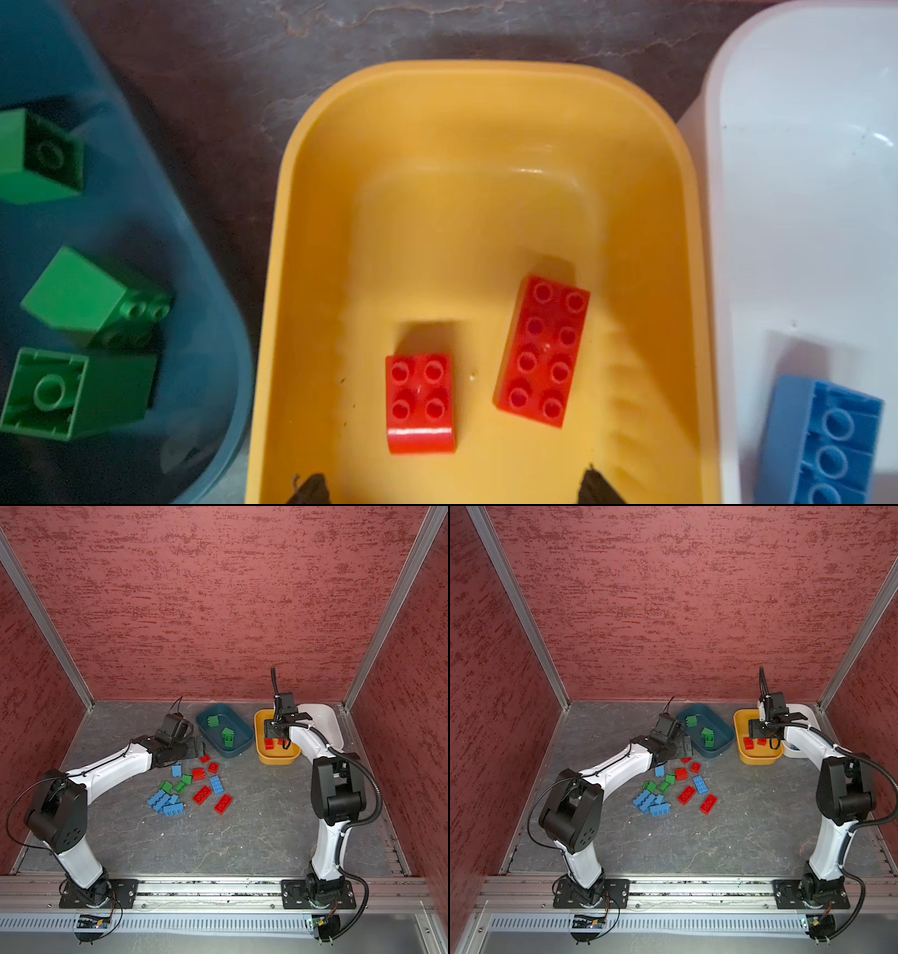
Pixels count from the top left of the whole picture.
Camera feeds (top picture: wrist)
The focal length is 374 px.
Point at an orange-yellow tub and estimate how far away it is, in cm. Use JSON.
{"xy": [486, 72], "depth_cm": 15.4}
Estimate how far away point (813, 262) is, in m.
0.201
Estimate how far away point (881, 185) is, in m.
0.206
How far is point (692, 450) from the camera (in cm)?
13.4
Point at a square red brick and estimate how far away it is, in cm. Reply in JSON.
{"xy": [420, 401], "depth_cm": 17.6}
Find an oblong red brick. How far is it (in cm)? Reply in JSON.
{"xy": [544, 350], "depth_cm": 17.8}
